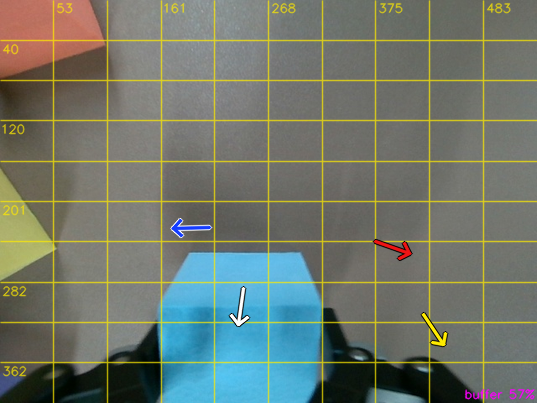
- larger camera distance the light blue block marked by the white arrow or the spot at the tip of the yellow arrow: spot at the tip of the yellow arrow
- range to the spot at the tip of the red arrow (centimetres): 17.7
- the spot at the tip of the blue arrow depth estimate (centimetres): 16.9
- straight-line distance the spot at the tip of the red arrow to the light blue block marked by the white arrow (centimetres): 10.8
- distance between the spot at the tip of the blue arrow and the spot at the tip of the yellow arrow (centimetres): 16.7
